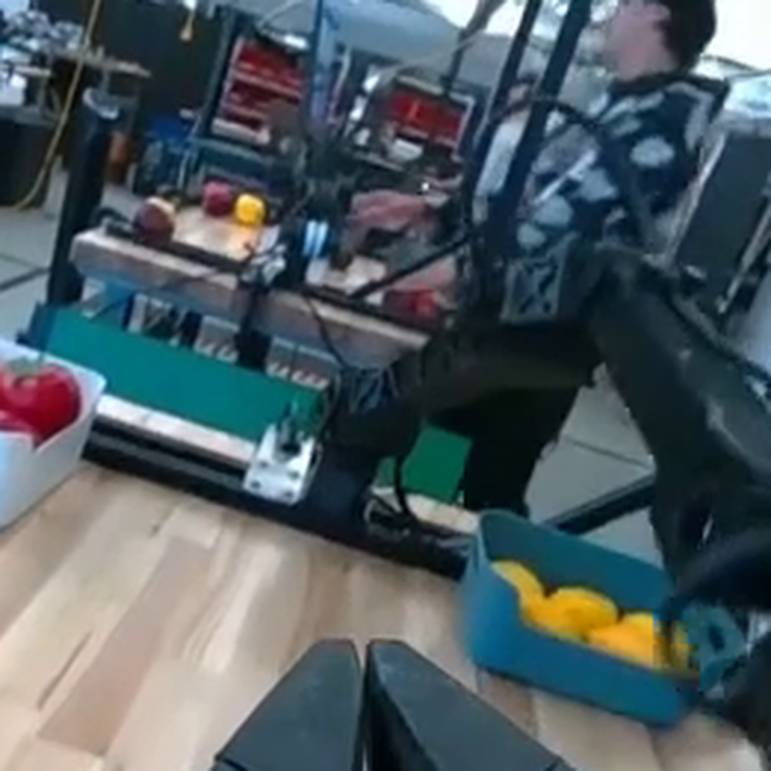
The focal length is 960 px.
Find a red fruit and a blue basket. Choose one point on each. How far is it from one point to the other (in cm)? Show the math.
Red fruit: pixel (42, 397), depth ~ 76.1 cm
Blue basket: pixel (527, 657), depth ~ 69.7 cm
Difference across the image ~ 41.8 cm
Depth difference = 76.1 - 69.7 = 6.4 cm
Distance = sqrt(difference across the image**2 + depth difference**2) = sqrt(41.8**2 + 6.4**2) = 42.3 cm
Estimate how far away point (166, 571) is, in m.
0.716
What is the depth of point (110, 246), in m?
1.853
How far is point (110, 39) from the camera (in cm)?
444.6
